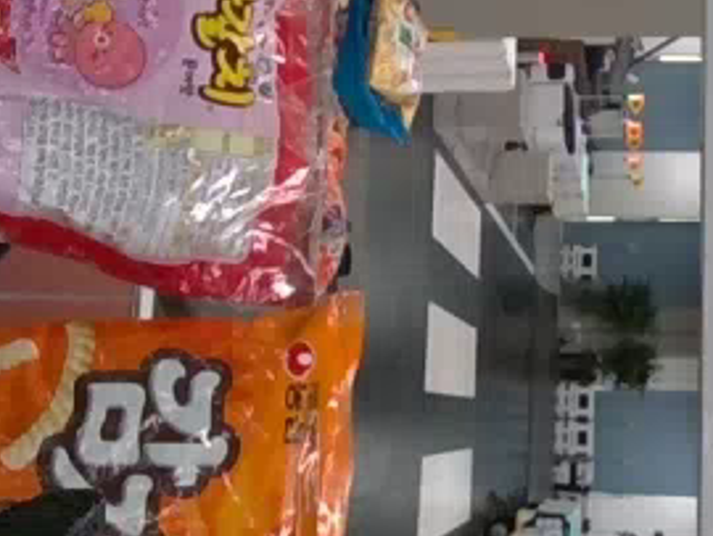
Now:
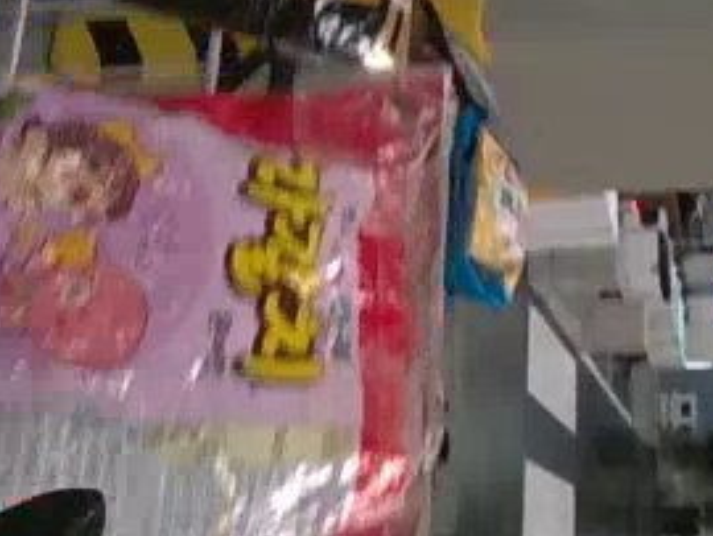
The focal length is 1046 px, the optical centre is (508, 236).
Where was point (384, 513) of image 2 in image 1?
[292, 200]
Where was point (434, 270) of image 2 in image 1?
[326, 49]
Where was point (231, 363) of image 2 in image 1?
[196, 90]
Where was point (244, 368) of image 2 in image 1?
[204, 94]
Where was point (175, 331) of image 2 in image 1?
[162, 67]
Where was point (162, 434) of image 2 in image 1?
[155, 130]
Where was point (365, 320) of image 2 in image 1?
[281, 73]
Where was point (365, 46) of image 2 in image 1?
out of view
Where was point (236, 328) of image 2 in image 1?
[199, 68]
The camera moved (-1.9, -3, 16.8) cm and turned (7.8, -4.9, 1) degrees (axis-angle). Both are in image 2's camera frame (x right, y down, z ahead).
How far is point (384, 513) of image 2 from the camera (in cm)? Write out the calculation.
Same point in image 1: (292, 200)
Lens distortion: small
With the camera's turn undone = (292, 200) rotated by (-7.8, 4.9, -1) degrees = (384, 345)
Parallax in y = 345 - 513 = -168 px
Pixels from centre = 345 - 236 = 109 px
Depth = (focal length * move down - pixels from centre * move ahead) / parallax = (1046 * (-3) - 109 * 16.8) / (-168) = (-3138 - 1831.2) / (-168) = -4969.2 / (-168) = 29.6 cm
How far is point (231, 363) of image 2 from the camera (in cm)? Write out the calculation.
Same point in image 1: (196, 90)
Lens distortion: small
With the camera's turn undone = (196, 90) rotated by (-7.8, 4.9, -1) degrees = (293, 239)
Parallax in y = 239 - 363 = -124 px
Pixels from centre = 239 - 236 = 3 px
Depth = (focal length * move down - pixels from centre * move ahead) / parallax = (1046 * (-3) - 3 * 16.8) / (-124) = (-3138 - 50.4) / (-124) = -3188.4 / (-124) = 25.7 cm
